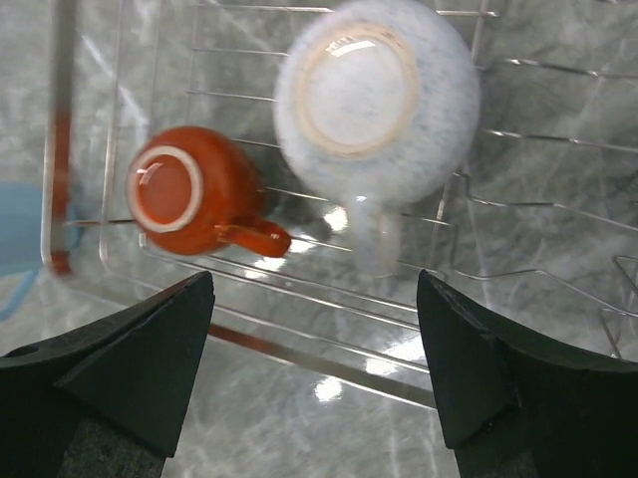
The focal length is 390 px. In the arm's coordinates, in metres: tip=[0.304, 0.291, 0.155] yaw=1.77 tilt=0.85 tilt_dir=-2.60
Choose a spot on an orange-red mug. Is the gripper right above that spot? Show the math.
Orange-red mug: pixel (184, 189)
Spot straight below the gripper: (390, 247)
Offset right in the image ≈ -0.099 m
Offset up in the image ≈ 0.038 m
Image right, in the arm's axes = (cos(yaw), sin(yaw)) = (cos(1.77), sin(1.77)) = (-0.198, 0.980)
Image up, in the arm's axes = (-sin(yaw), cos(yaw)) = (-0.980, -0.198)
Move = offset right × image right + offset up × image up = -0.099 × (-0.198, 0.980) + 0.038 × (-0.980, -0.198) = (-0.018, -0.105) m
Target = tip + move = (0.304, 0.291) + (-0.018, -0.105) = (0.286, 0.186) m
Length of the move = √((-0.018)² + (-0.105)²) = 0.107 m
Lined up (within 0.02 m)? 0.107 ≥ 0.02, so no
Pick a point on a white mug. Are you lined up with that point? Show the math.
White mug: pixel (376, 100)
Spot straight below the gripper: (390, 247)
Offset right in the image ≈ 0.019 m (measured parallel to the ground, though from here the point appears left of the landing spot)
Offset up in the image ≈ 0.072 m
Image right, in the arm's axes = (cos(yaw), sin(yaw)) = (cos(1.77), sin(1.77)) = (-0.198, 0.980)
Image up, in the arm's axes = (-sin(yaw), cos(yaw)) = (-0.980, -0.198)
Move = offset right × image right + offset up × image up = 0.019 × (-0.198, 0.980) + 0.072 × (-0.980, -0.198) = (-0.074, 0.004) m
Target = tip + move = (0.304, 0.291) + (-0.074, 0.004) = (0.230, 0.295) m
Length of the move = √((-0.074)² + 0.004²) = 0.074 m
Lined up (within 0.02 m)? 0.074 ≥ 0.02, so no
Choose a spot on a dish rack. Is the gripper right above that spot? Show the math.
Dish rack: pixel (299, 329)
Spot straight below the gripper: (390, 247)
Offset right in the image ≈ -0.071 m
Offset up in the image ≈ -0.067 m
Image right, in the arm's axes = (cos(yaw), sin(yaw)) = (cos(1.77), sin(1.77)) = (-0.198, 0.980)
Image up, in the arm's axes = (-sin(yaw), cos(yaw)) = (-0.980, -0.198)
Move = offset right × image right + offset up × image up = -0.071 × (-0.198, 0.980) + (-0.067) × (-0.980, -0.198) = (0.080, -0.056) m
Target = tip + move = (0.304, 0.291) + (0.080, -0.056) = (0.384, 0.235) m
Length of the move = √(0.080² + (-0.056)²) = 0.098 m
Lined up (within 0.02 m)? 0.098 ≥ 0.02, so no
